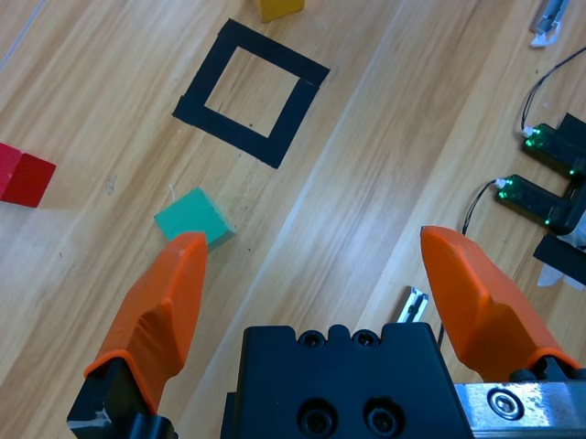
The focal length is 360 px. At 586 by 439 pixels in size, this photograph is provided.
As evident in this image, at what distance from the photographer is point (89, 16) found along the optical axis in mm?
319

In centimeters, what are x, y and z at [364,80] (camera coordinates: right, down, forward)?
(6.4, -12.6, 31.8)

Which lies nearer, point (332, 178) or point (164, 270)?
point (164, 270)

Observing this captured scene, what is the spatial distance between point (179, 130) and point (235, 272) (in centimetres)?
13.2

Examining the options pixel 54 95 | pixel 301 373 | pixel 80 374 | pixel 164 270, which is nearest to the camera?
pixel 301 373

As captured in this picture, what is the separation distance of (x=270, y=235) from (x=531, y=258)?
0.223m

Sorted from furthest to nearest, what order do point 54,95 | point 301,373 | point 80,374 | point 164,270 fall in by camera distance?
point 54,95 > point 80,374 > point 164,270 > point 301,373

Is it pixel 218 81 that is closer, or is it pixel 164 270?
pixel 164 270

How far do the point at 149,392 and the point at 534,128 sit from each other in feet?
1.139

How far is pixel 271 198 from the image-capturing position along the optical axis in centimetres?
30.6

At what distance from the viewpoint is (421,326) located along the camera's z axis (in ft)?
0.266

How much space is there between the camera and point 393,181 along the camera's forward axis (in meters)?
0.309

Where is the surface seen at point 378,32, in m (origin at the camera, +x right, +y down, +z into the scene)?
(0.078, -0.172, 0.323)

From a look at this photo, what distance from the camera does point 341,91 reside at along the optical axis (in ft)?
1.039

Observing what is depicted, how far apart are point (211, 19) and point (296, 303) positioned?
262mm

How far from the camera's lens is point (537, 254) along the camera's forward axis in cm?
30.5

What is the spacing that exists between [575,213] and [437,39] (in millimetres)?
190

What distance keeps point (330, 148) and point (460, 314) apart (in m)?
0.224

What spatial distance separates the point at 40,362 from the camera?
289 mm

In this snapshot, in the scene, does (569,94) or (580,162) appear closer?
(580,162)

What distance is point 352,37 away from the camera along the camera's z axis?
1.056 ft

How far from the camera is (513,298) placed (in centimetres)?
9.4

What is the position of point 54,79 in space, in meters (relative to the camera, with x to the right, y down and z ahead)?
(-0.209, -0.126, 0.313)
